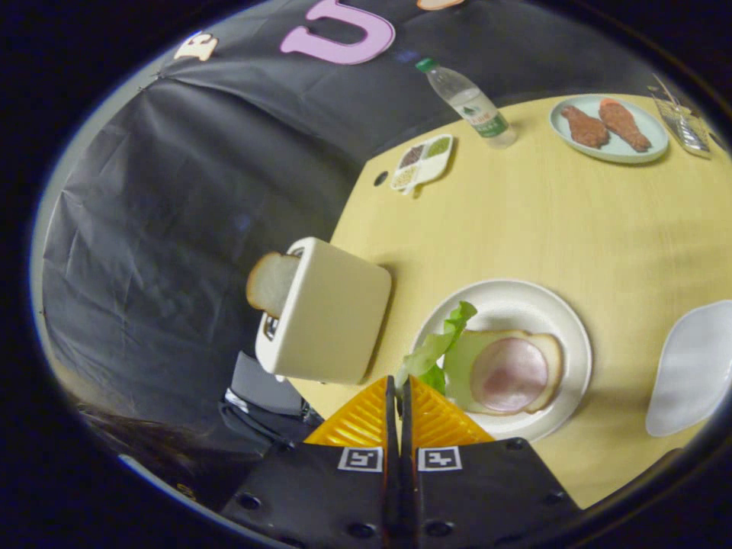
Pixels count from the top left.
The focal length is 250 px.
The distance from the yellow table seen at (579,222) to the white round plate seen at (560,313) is 135 millimeters.
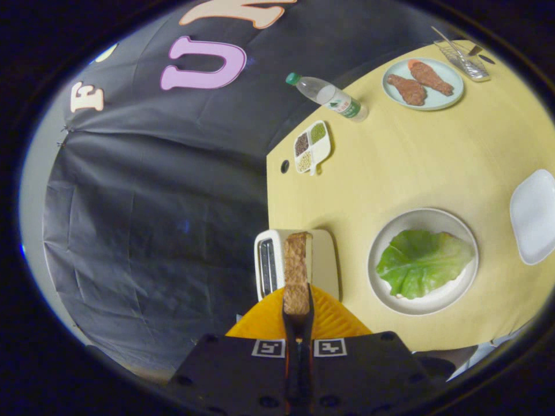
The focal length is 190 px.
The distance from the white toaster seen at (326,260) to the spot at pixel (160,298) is 787 millimeters.
